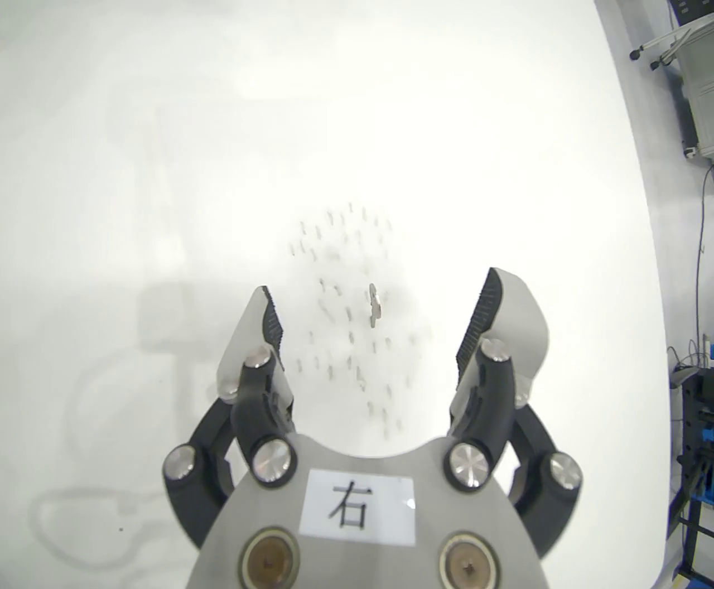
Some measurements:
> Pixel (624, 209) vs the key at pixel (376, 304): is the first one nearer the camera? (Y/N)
N.
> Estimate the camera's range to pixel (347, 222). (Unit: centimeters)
16.1
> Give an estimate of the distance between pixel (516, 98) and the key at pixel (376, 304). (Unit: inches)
8.2
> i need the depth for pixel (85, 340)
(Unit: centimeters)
12.0
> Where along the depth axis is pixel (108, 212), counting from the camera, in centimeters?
12.5
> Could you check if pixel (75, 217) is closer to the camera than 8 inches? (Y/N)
Y.
